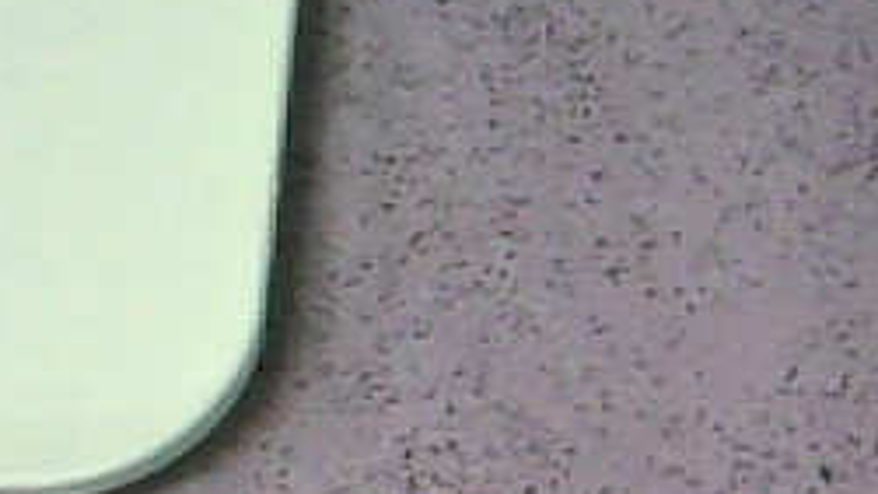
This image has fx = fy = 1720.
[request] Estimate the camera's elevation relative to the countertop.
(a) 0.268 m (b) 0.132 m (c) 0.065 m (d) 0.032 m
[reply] (a) 0.268 m
